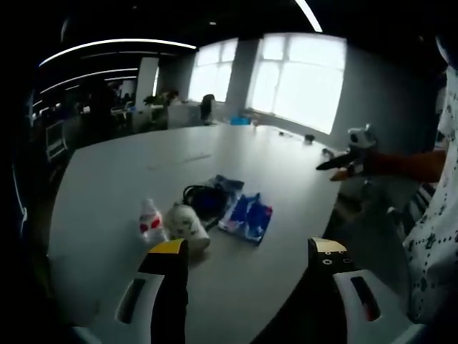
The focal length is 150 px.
I need the width of the blue packet at (x=247, y=220). Report lengths in inches. -> 4.0
Compute the norm of the vector from the blue packet at (x=247, y=220) to the small bottle at (x=153, y=233). Report lengths in inches. -> 7.7
Can you see whether the blue packet at (x=247, y=220) or the small bottle at (x=153, y=233) is farther from the camera? -> blue packet
